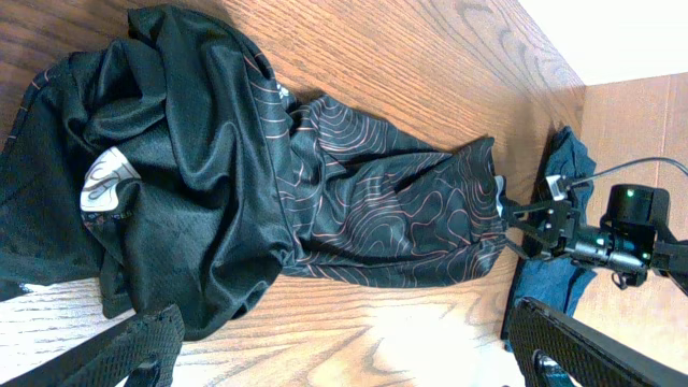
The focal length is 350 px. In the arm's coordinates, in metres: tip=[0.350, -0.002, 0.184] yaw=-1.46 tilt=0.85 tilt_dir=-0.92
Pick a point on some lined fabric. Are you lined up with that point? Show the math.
Lined fabric: at (273, 186)
Spot straight below the gripper: (168, 241)
Gap right in the picture ~ 0.075 m
Gap up in the picture ~ 0.030 m
Picture right, in the arm's axes = (cos(yaw), sin(yaw)) = (cos(-1.46), sin(-1.46)) = (0.111, -0.994)
Picture up, in the arm's axes = (-sin(yaw), cos(yaw)) = (0.994, 0.111)
Move = gap right * picture right + gap up * picture up = 0.075 * (0.111, -0.994) + 0.030 * (0.994, 0.111) = (0.038, -0.071) m
Target = tip + move = (0.350, -0.002) + (0.038, -0.071) = (0.388, -0.073) m
Length of the move = sqrt(0.038**2 + (-0.071)**2) = 0.081 m
Lined up (within 0.02 m)? 0.081 >= 0.02, so no
